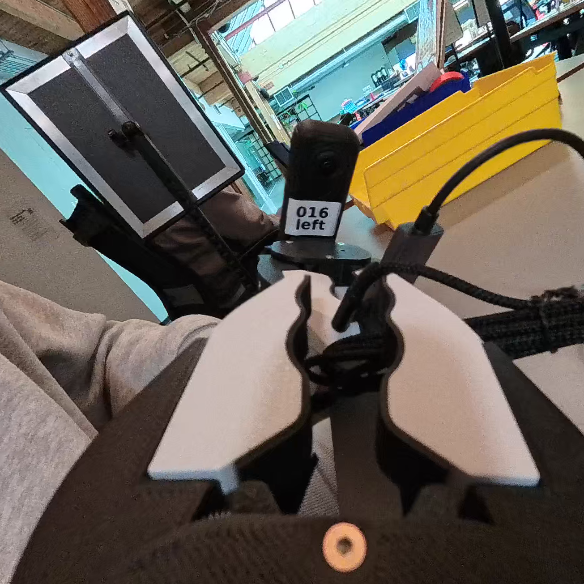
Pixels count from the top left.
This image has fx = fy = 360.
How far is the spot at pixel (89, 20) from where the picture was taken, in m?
1.723 m
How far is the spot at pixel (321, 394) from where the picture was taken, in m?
0.284 m
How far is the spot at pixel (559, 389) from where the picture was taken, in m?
0.173 m
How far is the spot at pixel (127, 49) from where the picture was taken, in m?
0.693 m
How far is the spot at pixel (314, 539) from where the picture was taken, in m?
0.051 m
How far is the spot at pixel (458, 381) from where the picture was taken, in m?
0.078 m
